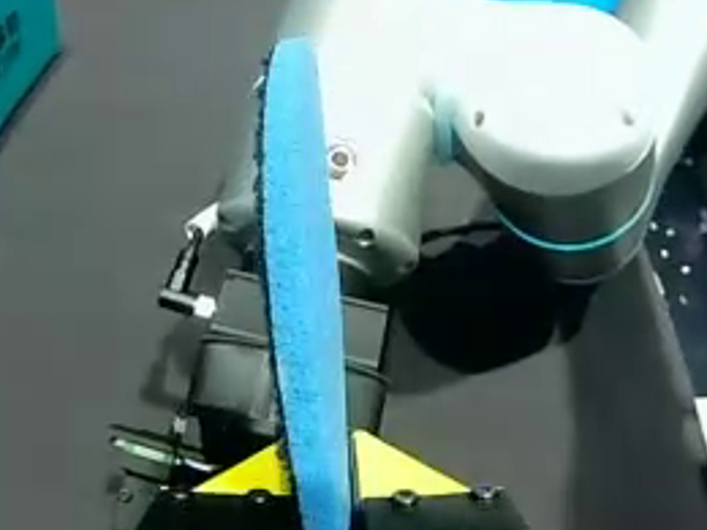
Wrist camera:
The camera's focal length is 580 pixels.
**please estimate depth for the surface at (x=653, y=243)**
about 1700mm

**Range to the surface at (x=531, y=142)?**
about 236mm

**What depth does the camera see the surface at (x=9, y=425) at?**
about 289mm

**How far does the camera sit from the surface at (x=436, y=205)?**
about 482mm

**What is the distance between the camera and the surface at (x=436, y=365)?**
about 382mm

